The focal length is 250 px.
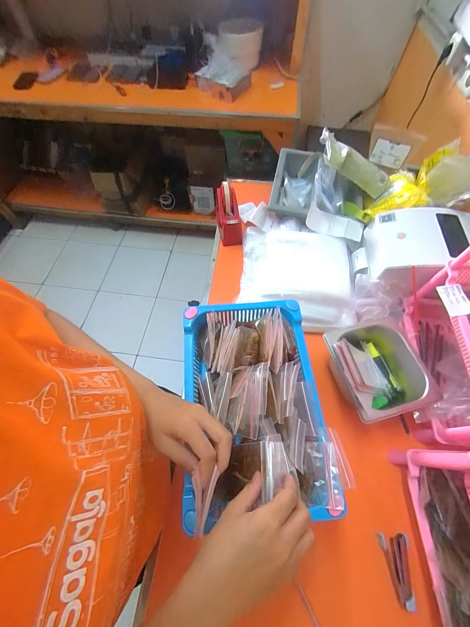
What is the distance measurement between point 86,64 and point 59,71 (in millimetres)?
143

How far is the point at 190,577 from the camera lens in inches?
9.23

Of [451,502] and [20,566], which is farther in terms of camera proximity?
[451,502]

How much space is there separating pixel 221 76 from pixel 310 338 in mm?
1325

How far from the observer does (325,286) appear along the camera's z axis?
696 millimetres

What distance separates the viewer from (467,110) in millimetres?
920

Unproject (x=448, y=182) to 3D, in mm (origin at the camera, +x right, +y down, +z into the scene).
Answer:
(533, -327, 630)

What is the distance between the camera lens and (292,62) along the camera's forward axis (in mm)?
1346

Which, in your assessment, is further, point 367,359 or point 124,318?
point 124,318

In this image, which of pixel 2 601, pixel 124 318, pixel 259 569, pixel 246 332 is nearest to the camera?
pixel 2 601

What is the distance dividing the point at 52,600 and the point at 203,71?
5.651ft

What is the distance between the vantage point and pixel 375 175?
0.724 metres

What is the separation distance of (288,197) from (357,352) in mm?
518

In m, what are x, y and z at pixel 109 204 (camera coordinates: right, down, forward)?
(-0.864, -0.755, 1.743)

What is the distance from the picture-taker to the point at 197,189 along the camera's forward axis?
5.440 feet

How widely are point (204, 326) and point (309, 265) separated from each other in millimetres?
402

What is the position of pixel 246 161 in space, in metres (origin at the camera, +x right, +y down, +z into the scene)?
(0.071, -0.966, 1.610)

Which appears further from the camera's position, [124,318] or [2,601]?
[124,318]

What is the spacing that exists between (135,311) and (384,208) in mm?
1572

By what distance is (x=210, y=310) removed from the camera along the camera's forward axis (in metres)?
0.434

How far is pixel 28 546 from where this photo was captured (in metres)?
0.171

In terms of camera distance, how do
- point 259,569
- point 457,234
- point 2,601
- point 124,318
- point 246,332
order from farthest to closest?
point 124,318 > point 457,234 > point 246,332 > point 259,569 > point 2,601

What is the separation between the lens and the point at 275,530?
247 millimetres
